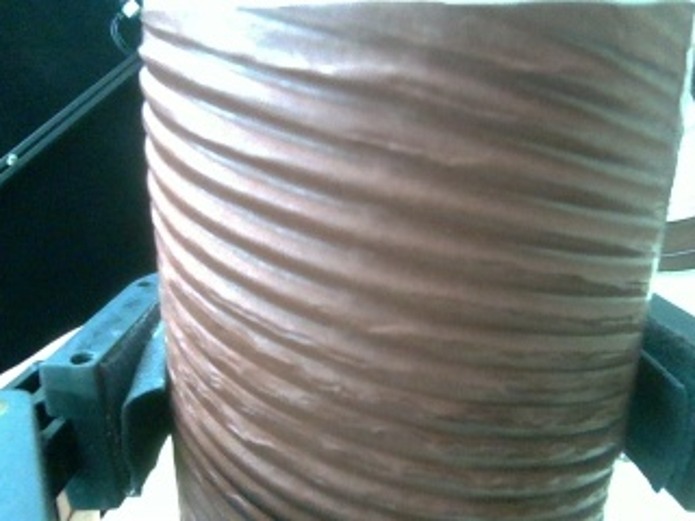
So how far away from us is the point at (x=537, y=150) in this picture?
1.9 inches.
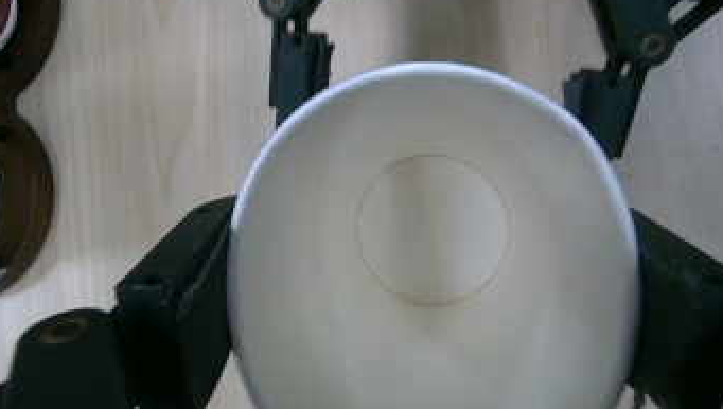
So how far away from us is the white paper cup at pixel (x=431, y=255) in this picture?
4.7 inches.
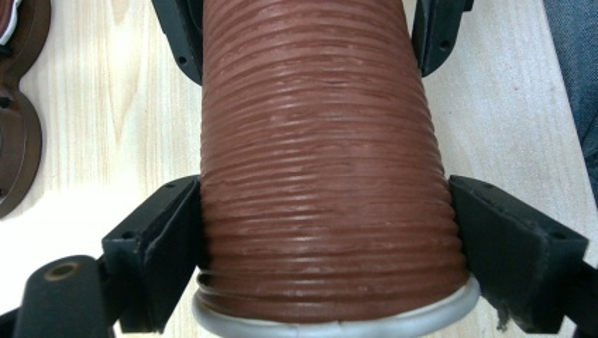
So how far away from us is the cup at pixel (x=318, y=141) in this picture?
2.6 inches.
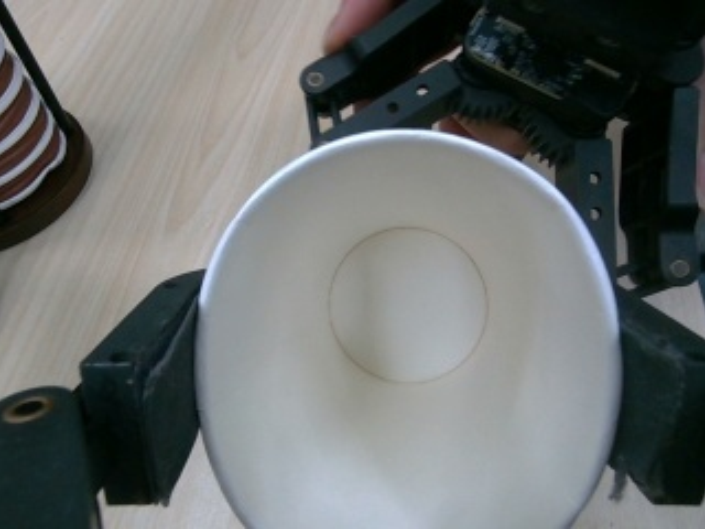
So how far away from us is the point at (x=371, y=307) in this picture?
4.6 inches.
